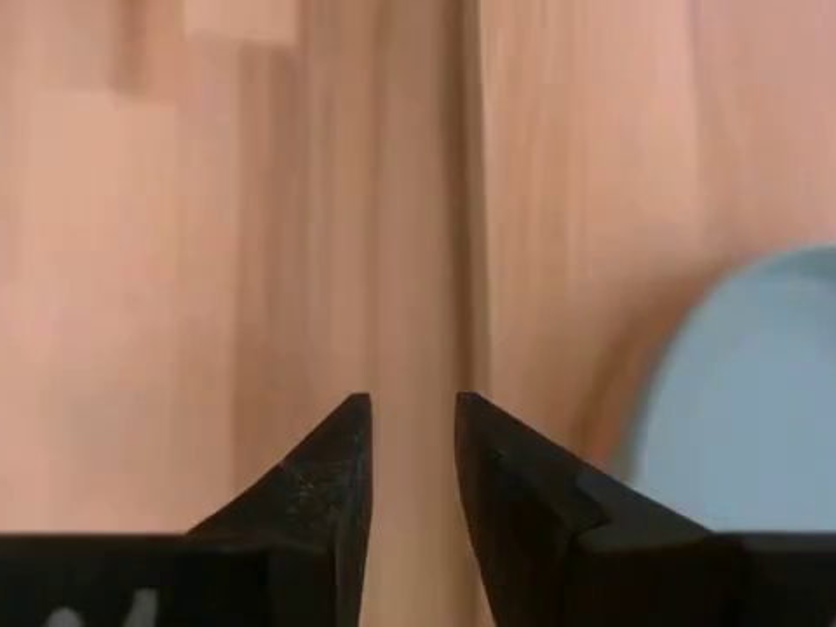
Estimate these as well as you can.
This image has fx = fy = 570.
- What left-right and up-down translation of the end effector aligns it with the light blue plate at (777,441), leaving depth alone (cm)? Return JSON. Use signs: + is right and up.
- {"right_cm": 14.5, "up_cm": -6.4}
- How far off is the light blue plate from whoever took this picture (cm)? Return JSON.
- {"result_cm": 21.4}
